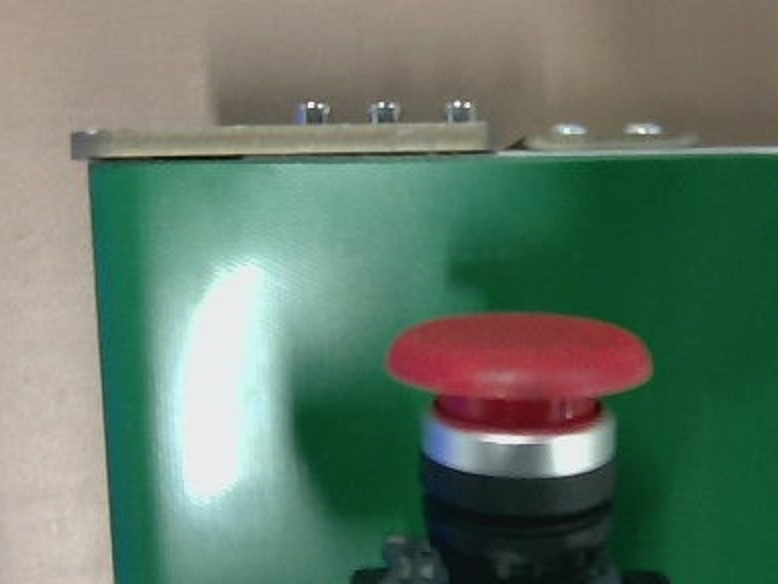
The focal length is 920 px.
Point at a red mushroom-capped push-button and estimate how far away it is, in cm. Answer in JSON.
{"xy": [501, 369], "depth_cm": 13.8}
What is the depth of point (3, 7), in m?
0.237
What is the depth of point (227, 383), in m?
0.179
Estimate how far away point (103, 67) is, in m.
0.239
